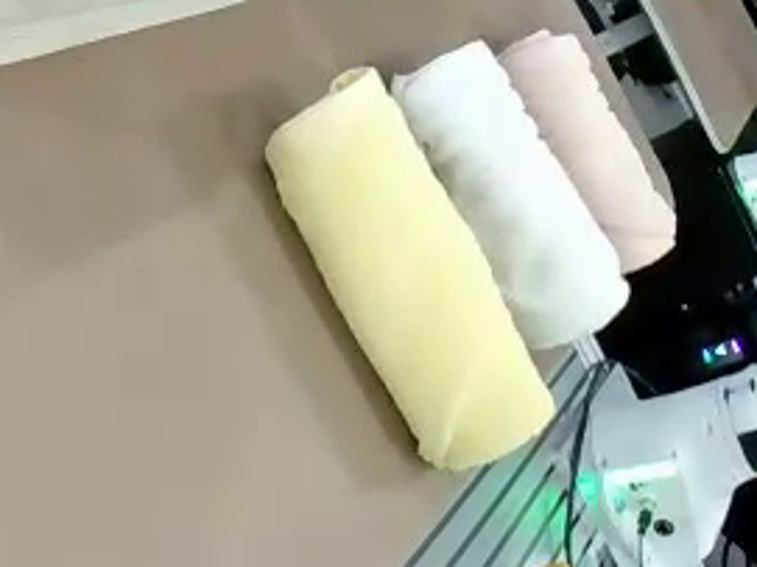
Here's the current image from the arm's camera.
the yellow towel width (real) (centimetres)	8.0
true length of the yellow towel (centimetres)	20.7
